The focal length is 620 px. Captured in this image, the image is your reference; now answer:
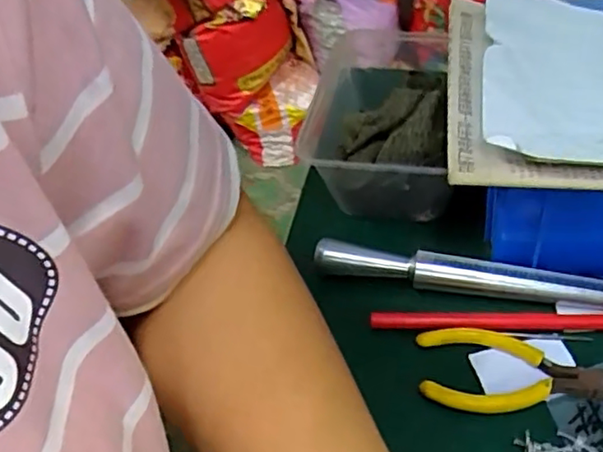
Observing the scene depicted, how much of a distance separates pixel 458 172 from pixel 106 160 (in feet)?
0.524

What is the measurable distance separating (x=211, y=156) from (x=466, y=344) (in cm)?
17.1

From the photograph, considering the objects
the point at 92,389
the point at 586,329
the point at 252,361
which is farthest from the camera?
the point at 586,329

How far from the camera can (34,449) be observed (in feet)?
0.579

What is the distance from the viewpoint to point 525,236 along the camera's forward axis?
0.352m

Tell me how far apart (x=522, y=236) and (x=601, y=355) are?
0.081m

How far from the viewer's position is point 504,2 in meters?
0.406

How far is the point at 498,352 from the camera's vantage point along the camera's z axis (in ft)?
1.074

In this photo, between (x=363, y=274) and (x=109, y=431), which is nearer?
(x=109, y=431)

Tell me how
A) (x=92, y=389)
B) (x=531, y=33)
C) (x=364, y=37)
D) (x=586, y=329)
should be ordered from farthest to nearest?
(x=364, y=37) → (x=531, y=33) → (x=586, y=329) → (x=92, y=389)

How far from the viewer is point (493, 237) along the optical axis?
0.362 meters

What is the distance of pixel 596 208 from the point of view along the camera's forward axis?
1.051ft

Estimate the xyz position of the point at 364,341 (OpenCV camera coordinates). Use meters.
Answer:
(0.036, 0.066, 0.351)

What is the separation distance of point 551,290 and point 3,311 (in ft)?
0.900

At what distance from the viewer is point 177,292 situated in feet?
0.876

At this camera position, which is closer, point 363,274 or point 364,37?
point 363,274

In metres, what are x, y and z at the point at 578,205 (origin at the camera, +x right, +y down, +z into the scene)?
(0.152, -0.012, 0.323)

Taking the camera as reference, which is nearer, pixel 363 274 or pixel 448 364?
pixel 448 364

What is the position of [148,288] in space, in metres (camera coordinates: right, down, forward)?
(-0.058, 0.024, 0.252)

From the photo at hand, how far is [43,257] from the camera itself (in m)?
0.188

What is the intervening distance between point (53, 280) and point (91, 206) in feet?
0.111

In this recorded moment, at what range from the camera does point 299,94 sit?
6.271ft

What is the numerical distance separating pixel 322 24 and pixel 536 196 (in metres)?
1.730
